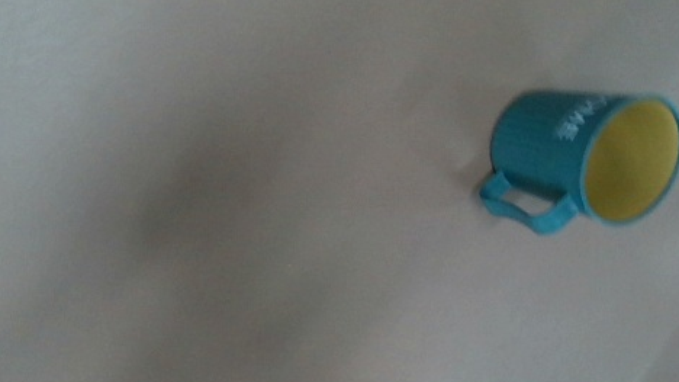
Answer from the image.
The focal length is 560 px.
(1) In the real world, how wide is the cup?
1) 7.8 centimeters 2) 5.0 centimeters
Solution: 1
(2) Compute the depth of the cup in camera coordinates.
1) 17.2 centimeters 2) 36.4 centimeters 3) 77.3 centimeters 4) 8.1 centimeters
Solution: 2
